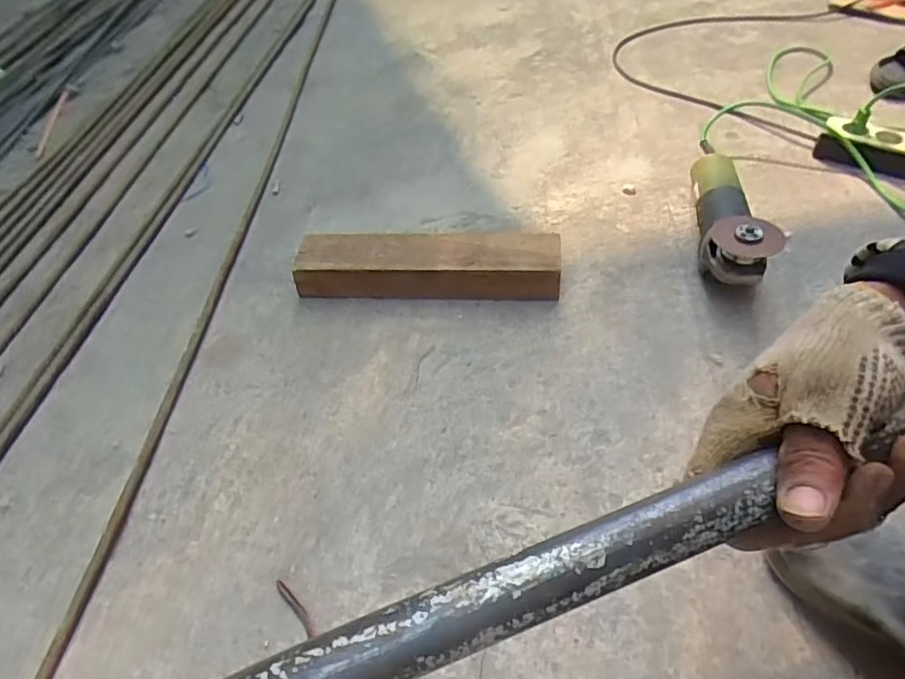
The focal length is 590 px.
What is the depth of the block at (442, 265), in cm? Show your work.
Opposite edges: (293, 265), (561, 265)
True size ≈ 35.3 cm
Size in the image = 561 - 293 = 268 px
Depth = focal length × true size / size in the image = 590 × 35.3 / 268 = 77.7 cm
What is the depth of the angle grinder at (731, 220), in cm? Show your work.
Opposite edges: (729, 157), (729, 285)
True size ≈ 17.0 cm
Size in the image = 285 - 157 = 128 px
Depth = focal length × true size / size in the image = 590 × 17.0 / 128 = 78.4 cm
